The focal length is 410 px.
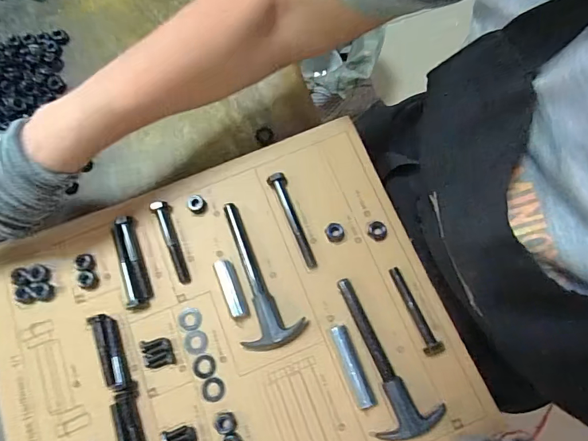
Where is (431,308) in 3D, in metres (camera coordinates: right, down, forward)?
(0.118, 0.076, 0.356)

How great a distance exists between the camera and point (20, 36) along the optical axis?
47.3 centimetres

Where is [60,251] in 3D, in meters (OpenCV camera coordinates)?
(-0.215, 0.028, 0.381)

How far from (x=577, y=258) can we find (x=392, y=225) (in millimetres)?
167

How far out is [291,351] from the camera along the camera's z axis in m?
0.352

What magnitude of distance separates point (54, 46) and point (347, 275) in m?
0.421

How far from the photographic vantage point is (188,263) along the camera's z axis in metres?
0.376

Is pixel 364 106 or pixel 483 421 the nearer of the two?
pixel 483 421

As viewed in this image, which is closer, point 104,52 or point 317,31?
point 317,31

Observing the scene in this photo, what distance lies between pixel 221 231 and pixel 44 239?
0.163 meters

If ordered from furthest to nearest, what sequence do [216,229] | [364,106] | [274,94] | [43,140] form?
1. [364,106]
2. [274,94]
3. [216,229]
4. [43,140]

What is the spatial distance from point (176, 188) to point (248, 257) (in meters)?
0.096

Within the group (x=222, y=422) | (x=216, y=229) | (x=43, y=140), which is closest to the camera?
(x=43, y=140)

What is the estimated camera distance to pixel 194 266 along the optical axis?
37.6 centimetres

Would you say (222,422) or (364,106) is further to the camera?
(364,106)

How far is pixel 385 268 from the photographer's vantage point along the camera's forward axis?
364mm

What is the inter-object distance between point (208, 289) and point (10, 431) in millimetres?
200

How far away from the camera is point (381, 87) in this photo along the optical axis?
4.392 feet

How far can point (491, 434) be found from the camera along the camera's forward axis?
0.324m

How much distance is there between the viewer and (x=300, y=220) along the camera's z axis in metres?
0.384

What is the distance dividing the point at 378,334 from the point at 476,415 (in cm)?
9.7

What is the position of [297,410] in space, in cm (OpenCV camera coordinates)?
(0.3, 15.5, 33.9)

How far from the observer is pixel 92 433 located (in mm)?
341
